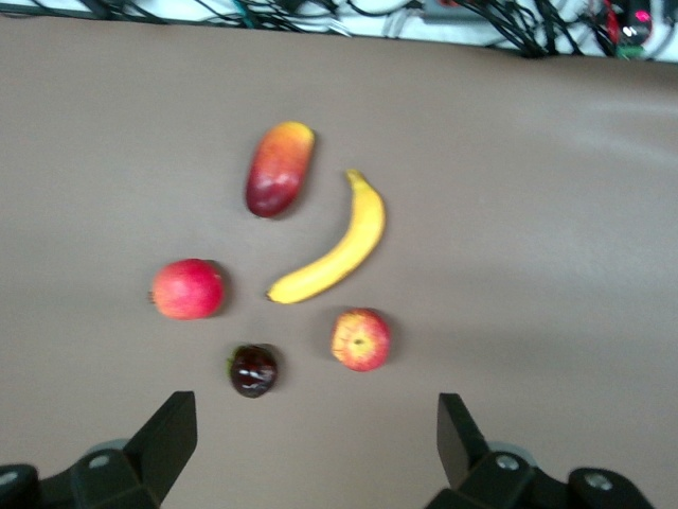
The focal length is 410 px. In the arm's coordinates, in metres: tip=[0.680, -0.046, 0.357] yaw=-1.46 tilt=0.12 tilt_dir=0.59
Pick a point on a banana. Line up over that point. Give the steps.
Banana: pixel (321, 275)
Where the gripper would land: (348, 317)
Gap right in the picture ≈ -0.032 m
Gap up in the picture ≈ 0.049 m
Picture right, in the arm's axes = (cos(yaw), sin(yaw)) = (cos(-1.46), sin(-1.46)) = (0.111, -0.994)
Picture up, in the arm's axes = (-sin(yaw), cos(yaw)) = (0.994, 0.111)
Move = gap right × picture right + gap up × picture up = -0.032 × (0.111, -0.994) + 0.049 × (0.994, 0.111) = (0.045, 0.037) m
Goal = tip + move = (0.680, -0.046) + (0.045, 0.037) = (0.725, -0.009) m
Distance to move = √(0.045² + 0.037²) = 0.058 m
Lined up before moving (within 0.02 m)? 0.058 ≥ 0.02, so no
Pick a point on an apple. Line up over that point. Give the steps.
Apple: pixel (361, 334)
Where the gripper would land: (348, 317)
Gap right in the picture ≈ 0.015 m
Gap up in the picture ≈ -0.018 m
Picture right, in the arm's axes = (cos(yaw), sin(yaw)) = (cos(-1.46), sin(-1.46)) = (0.111, -0.994)
Picture up, in the arm's axes = (-sin(yaw), cos(yaw)) = (0.994, 0.111)
Move = gap right × picture right + gap up × picture up = 0.015 × (0.111, -0.994) + (-0.018) × (0.994, 0.111) = (-0.016, -0.017) m
Goal = tip + move = (0.680, -0.046) + (-0.016, -0.017) = (0.664, -0.063) m
Distance to move = √((-0.016)² + (-0.017)²) = 0.023 m
Lined up before moving (within 0.02 m)? 0.023 ≥ 0.02, so no
